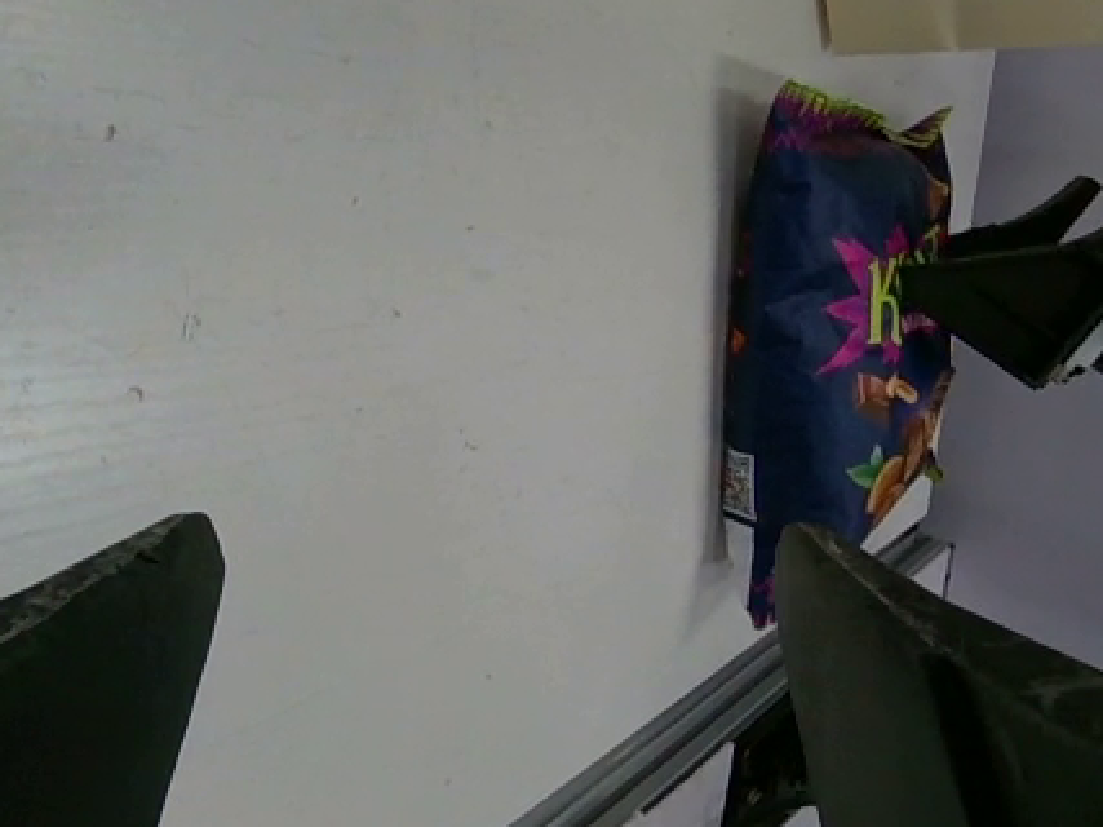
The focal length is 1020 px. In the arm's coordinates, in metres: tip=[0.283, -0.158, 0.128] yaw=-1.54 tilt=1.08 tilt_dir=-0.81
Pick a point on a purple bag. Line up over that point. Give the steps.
Purple bag: at (833, 342)
Where the gripper would land: (73, 428)
Error right in the image ≈ 0.310 m
Error up in the image ≈ -0.021 m (measured parallel to the ground, though from here the point appears above the landing spot)
Image right, in the arm's axes = (cos(yaw), sin(yaw)) = (cos(-1.54), sin(-1.54)) = (0.031, -1.000)
Image up, in the arm's axes = (-sin(yaw), cos(yaw)) = (1.000, 0.031)
Move = error right · image right + error up · image up = 0.310 · (0.031, -1.000) + (-0.021) · (1.000, 0.031) = (-0.011, -0.311) m
New position = tip + move = (0.283, -0.158) + (-0.011, -0.311) = (0.272, -0.469) m
Length of the move = √((-0.011)² + (-0.311)²) = 0.311 m
Lined up before moving (within 0.02 m)? 0.311 ≥ 0.02, so no
